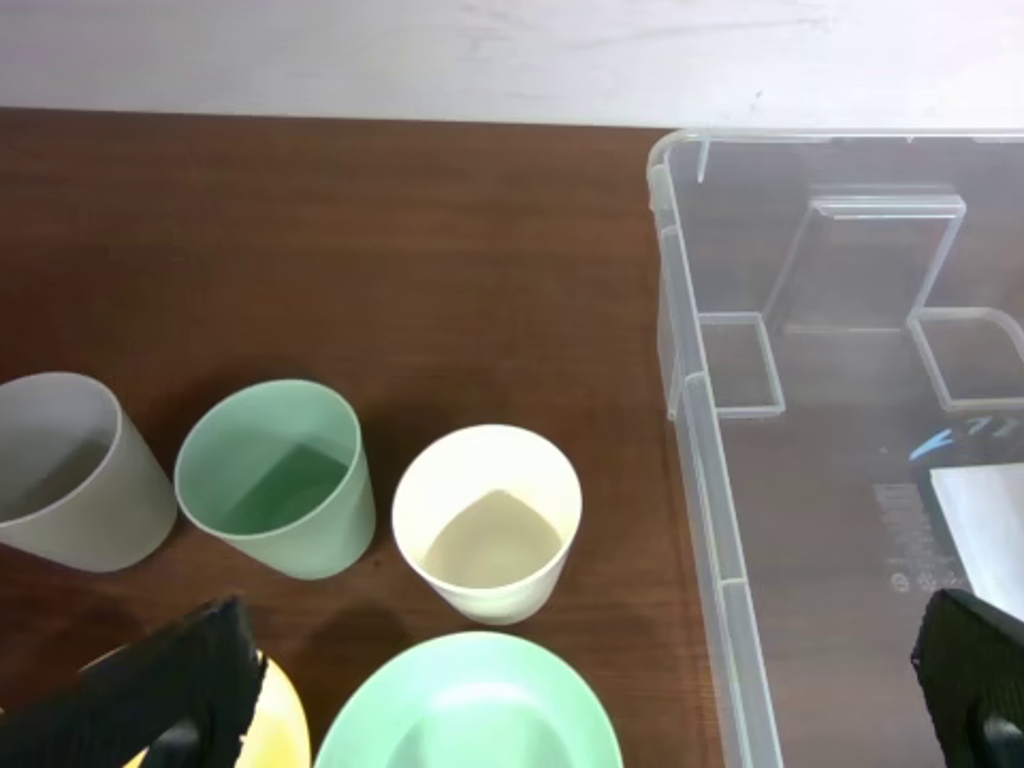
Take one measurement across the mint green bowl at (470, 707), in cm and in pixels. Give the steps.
Real size ≈ 10.0 cm
Edges: (348, 699), (598, 699)
Apparent size = 598 - 348 = 250 px
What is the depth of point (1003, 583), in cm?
36.2
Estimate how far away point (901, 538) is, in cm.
37.7
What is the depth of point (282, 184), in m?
0.524
